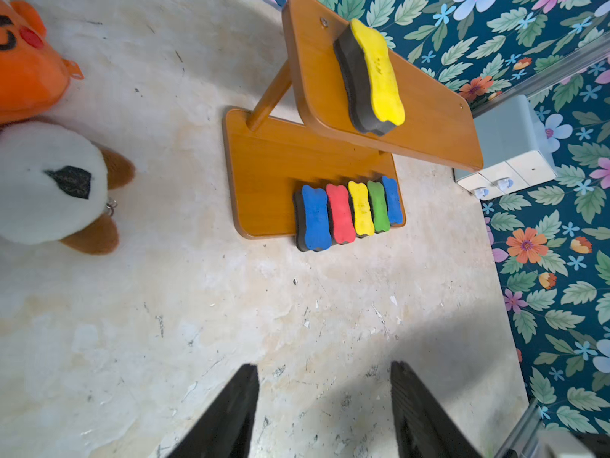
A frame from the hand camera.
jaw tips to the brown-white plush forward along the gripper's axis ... 0.092 m
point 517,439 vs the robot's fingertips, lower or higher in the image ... lower
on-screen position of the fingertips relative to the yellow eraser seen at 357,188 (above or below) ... below
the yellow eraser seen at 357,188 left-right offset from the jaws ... 0.039 m to the right
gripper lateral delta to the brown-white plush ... 0.175 m to the left
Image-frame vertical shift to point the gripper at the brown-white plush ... up
